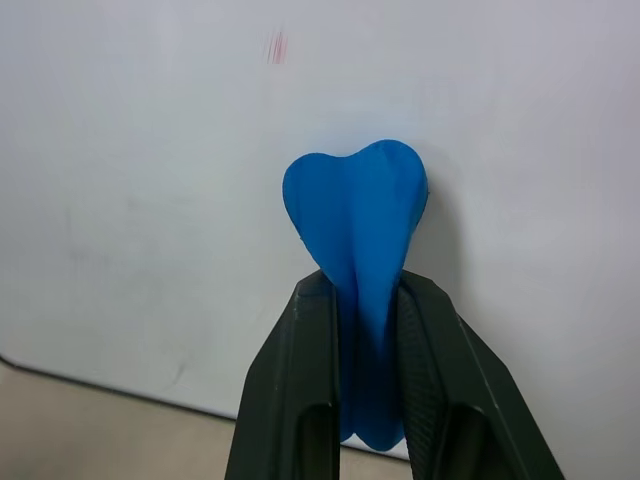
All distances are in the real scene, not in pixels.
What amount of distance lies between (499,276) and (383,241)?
53 millimetres

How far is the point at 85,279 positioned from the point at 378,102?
5.19 inches

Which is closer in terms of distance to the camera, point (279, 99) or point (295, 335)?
point (295, 335)

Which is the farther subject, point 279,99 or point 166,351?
point 166,351

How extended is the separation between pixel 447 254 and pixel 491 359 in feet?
0.184

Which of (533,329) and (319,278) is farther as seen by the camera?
(533,329)

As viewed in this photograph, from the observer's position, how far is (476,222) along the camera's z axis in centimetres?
11.3

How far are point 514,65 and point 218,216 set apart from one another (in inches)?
3.70

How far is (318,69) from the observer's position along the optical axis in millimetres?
105

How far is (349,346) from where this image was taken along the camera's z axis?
0.281 ft

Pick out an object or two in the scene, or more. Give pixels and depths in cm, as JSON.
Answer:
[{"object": "drawings", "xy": [277, 47], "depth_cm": 10.4}, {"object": "blue eraser", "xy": [359, 214], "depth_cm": 9.2}]

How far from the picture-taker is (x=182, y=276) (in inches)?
5.76

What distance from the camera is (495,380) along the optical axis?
6.4 centimetres

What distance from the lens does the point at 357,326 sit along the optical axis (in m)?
0.086

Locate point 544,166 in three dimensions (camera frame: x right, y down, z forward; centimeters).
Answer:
(6.1, -1.9, 10.3)

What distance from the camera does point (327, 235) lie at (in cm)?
9.0

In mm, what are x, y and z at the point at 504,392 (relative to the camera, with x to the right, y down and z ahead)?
(30, 24, 62)

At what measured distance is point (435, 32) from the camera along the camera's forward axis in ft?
0.311
